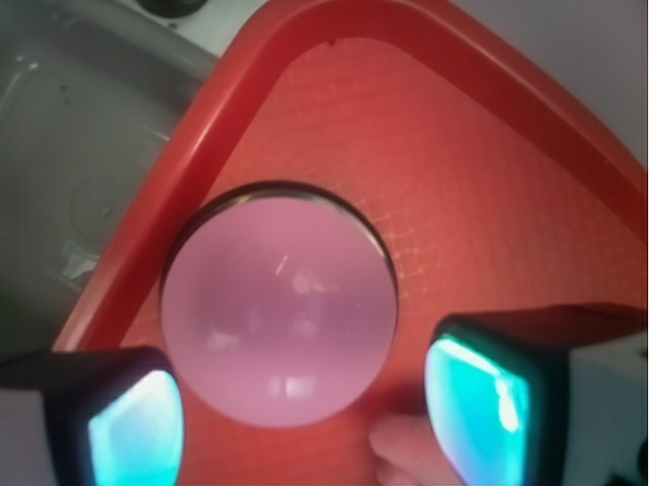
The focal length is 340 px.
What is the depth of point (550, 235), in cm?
13.5
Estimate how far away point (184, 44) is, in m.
0.126
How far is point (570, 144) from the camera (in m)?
0.125
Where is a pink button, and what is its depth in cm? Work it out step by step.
Position in the image: (278, 325)
Endpoints: (160, 304), (397, 304)
Size in pixels = 397 - 160 = 237 px
Actual size ≈ 6.9 cm
Distance from the camera = focal length × actual size / size in pixels = 340 × 6.9 / 237 = 9.9 cm
